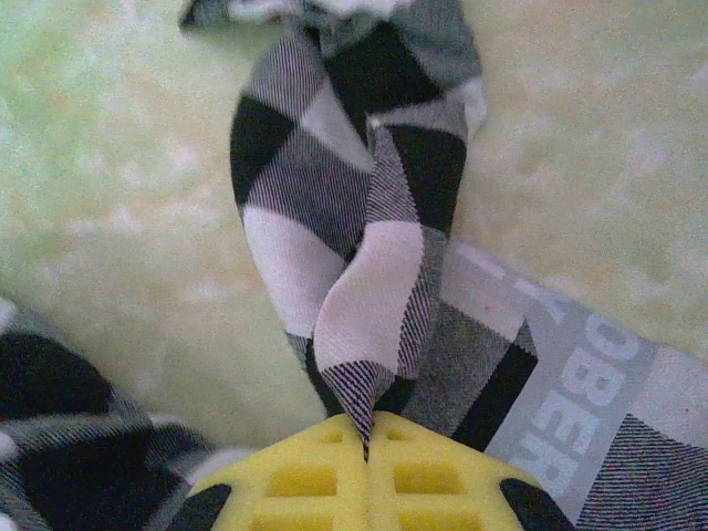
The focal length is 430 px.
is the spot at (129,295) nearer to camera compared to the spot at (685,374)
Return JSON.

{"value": false}

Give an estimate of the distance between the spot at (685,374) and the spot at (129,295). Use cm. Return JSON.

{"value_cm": 19.9}

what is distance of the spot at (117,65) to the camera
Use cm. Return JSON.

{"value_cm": 19.9}

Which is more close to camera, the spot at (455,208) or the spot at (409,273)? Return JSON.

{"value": "spot at (409,273)"}

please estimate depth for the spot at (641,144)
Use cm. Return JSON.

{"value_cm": 13.8}

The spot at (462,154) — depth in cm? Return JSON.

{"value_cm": 14.6}

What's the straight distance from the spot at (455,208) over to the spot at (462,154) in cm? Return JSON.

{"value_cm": 1.8}

